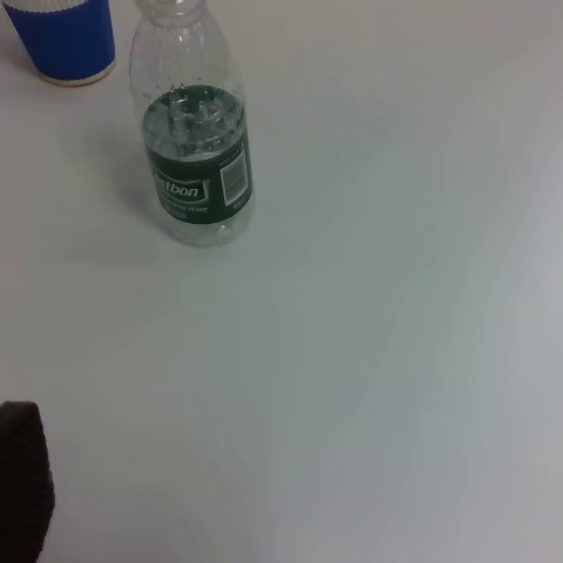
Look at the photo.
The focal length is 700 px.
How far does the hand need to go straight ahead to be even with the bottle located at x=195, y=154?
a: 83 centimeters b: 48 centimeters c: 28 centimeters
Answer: c
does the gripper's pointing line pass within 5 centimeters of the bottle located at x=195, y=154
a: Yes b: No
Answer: b
